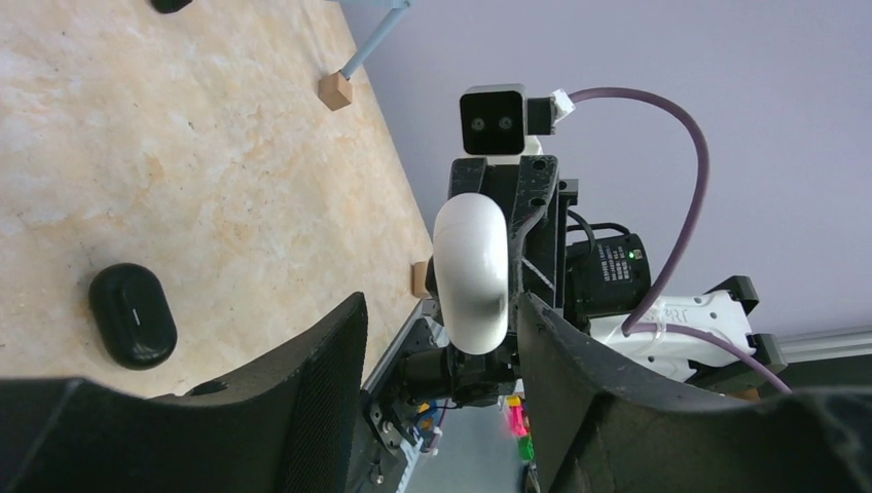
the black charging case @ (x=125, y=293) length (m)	0.066
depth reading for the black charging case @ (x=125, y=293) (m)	0.262
